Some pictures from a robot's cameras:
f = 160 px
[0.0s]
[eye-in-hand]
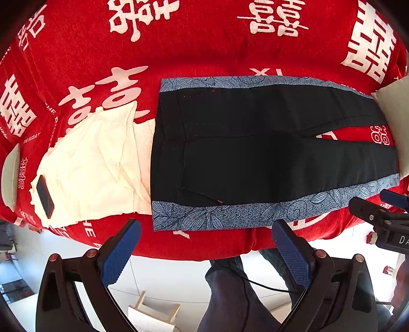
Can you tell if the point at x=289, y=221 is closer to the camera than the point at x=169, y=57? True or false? True
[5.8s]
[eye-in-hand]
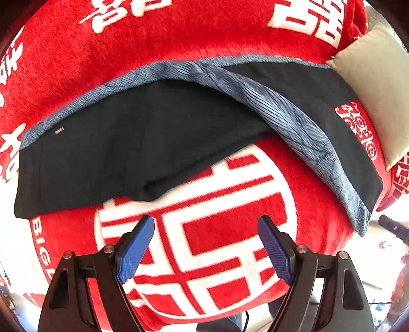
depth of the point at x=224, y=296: Around 14.7 centimeters
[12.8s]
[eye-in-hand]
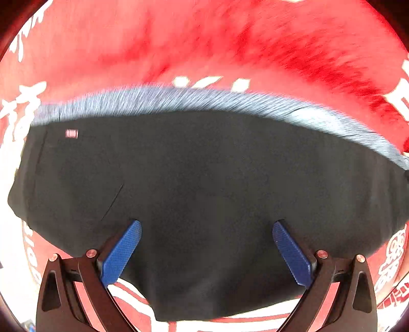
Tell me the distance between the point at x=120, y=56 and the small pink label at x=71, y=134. Around 10.3 centimeters
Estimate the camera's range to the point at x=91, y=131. Around 12.8 centimeters
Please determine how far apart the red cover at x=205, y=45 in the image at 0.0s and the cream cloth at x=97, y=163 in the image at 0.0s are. Around 41.2 centimeters
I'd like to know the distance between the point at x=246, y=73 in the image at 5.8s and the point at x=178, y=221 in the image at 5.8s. Around 23.8 centimeters
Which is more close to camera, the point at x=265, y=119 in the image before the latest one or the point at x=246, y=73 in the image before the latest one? The point at x=265, y=119 in the image before the latest one
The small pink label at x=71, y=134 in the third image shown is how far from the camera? Around 12.7 centimeters
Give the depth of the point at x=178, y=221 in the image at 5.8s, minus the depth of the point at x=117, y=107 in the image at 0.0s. -19.6 centimeters
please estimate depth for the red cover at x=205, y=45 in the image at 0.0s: Around 31.0 centimeters
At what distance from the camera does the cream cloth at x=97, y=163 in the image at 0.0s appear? Around 33.0 centimeters
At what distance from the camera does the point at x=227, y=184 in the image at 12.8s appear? Around 12.1 centimeters
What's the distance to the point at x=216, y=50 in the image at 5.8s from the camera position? Around 23.5 centimeters
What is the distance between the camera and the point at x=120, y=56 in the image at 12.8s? Around 11.8 centimeters
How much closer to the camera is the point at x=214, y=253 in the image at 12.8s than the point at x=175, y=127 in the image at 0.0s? 20.5 centimeters
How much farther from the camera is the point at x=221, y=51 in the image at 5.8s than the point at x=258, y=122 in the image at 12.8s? 10.7 centimeters
